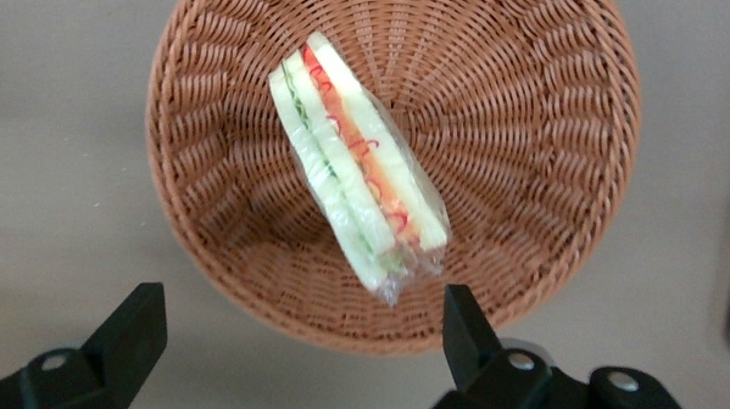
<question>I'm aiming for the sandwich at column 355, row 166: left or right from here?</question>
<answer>Should be right.</answer>
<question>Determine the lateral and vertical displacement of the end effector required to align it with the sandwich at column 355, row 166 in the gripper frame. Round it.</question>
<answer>Go 2 cm right and 3 cm up.</answer>
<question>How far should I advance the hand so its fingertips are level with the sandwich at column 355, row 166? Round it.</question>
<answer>Around 8 cm to go.</answer>
